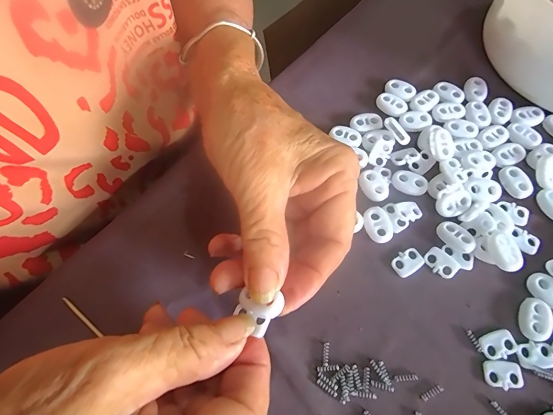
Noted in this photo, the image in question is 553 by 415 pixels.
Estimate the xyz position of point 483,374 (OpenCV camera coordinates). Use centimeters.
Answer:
(10.7, 8.7, 17.4)

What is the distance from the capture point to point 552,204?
20.6 centimetres

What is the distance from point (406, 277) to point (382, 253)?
1.8cm

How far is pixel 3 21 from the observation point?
0.140 m

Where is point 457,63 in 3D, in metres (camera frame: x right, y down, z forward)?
(0.141, -0.112, 0.262)

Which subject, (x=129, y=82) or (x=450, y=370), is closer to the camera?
(x=450, y=370)

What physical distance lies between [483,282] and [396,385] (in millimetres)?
78

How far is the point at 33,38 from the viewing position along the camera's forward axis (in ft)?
0.497

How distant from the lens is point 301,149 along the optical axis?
0.163m

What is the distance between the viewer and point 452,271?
0.194 metres

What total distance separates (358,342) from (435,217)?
0.297 ft

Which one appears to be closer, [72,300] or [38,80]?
[38,80]

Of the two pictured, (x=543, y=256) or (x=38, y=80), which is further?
(x=543, y=256)

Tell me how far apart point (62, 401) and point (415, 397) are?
0.514ft

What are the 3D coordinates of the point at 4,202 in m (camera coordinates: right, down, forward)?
(-0.143, -0.003, 0.177)

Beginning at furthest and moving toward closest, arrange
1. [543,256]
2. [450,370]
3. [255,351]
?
[543,256] > [450,370] > [255,351]

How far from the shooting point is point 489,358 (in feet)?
0.577

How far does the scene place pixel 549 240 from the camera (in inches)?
7.93

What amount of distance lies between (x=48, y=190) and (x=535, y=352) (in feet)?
0.924

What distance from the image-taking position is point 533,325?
0.583 ft

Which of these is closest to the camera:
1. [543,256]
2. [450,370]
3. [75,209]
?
[450,370]

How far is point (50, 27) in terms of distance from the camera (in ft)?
0.510

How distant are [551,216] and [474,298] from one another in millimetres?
75
